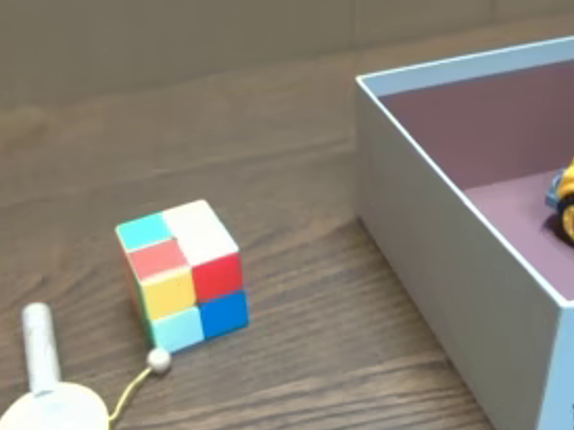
Give your best guess for how wide the colour cube seen at (x=180, y=247) is.
A: 8.4 cm
B: 5.0 cm
B
